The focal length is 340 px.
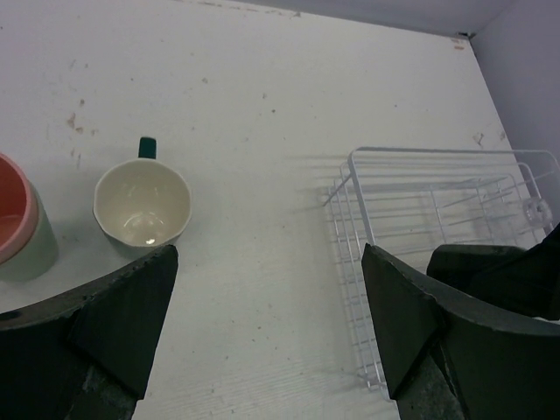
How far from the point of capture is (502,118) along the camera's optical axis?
2.564ft

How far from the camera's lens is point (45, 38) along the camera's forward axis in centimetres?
42.4

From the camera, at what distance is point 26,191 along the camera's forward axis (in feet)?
0.747

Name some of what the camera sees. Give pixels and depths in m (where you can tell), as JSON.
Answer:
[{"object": "pink tumbler", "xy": [10, 213], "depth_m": 0.324}, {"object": "pale green tumbler", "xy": [31, 254], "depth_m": 0.268}, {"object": "dark teal mug", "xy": [143, 206], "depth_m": 0.369}, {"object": "see-through rack", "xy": [437, 157]}]

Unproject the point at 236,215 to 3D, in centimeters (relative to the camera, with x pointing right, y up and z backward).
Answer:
(-6.4, -0.4, -44.6)

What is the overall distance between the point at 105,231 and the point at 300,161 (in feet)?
0.988

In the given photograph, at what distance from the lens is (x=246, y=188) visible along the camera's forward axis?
18.24 inches

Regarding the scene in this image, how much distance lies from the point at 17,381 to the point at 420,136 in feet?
2.157

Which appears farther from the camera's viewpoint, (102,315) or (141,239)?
(141,239)

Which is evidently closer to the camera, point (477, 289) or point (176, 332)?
point (477, 289)

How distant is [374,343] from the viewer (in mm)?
463

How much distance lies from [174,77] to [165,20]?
0.327 ft

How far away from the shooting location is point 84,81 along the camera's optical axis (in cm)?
42.5

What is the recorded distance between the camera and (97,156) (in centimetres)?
40.4

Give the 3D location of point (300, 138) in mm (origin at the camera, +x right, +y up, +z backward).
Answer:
(23, 113, -522)

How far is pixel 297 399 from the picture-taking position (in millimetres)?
405

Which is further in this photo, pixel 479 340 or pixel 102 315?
pixel 102 315

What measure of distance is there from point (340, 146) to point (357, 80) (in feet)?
0.488
